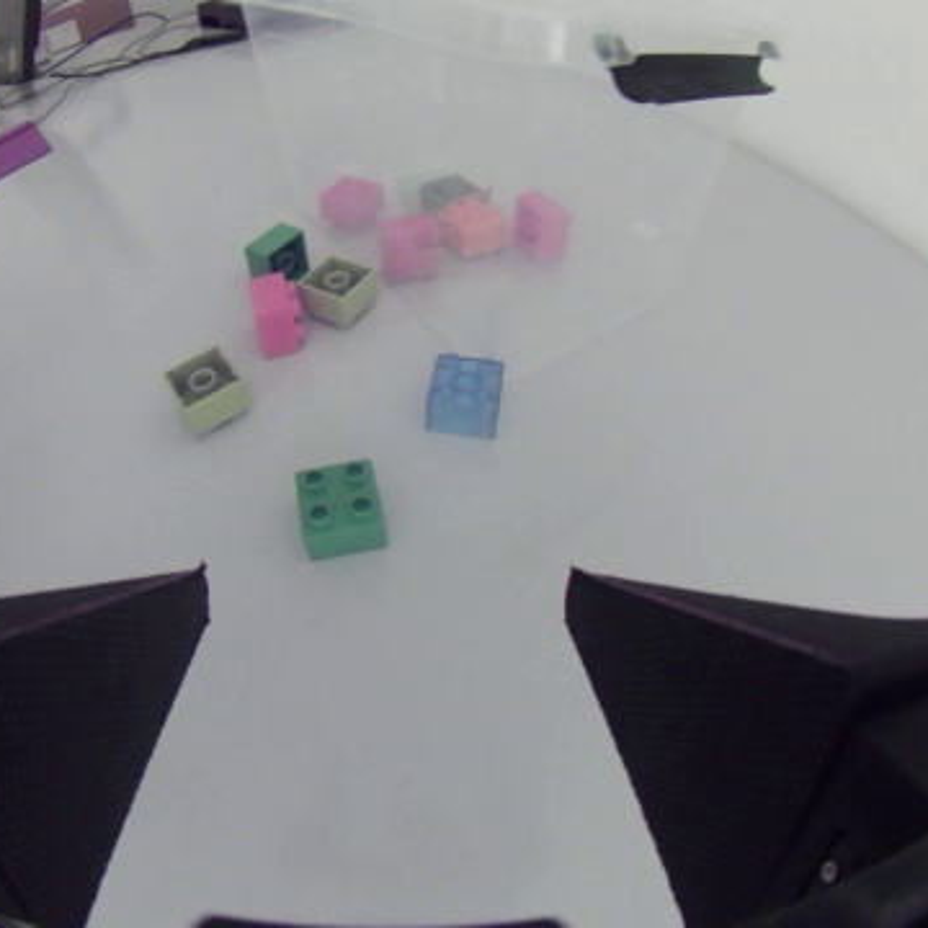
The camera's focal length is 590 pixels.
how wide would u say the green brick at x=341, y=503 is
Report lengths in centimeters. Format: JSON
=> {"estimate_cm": 3.1}
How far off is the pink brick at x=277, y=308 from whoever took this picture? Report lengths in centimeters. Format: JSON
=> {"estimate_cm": 27.9}
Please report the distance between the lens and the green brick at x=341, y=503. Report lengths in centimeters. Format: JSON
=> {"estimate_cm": 22.1}
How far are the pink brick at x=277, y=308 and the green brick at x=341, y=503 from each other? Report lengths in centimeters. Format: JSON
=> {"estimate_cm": 11.2}
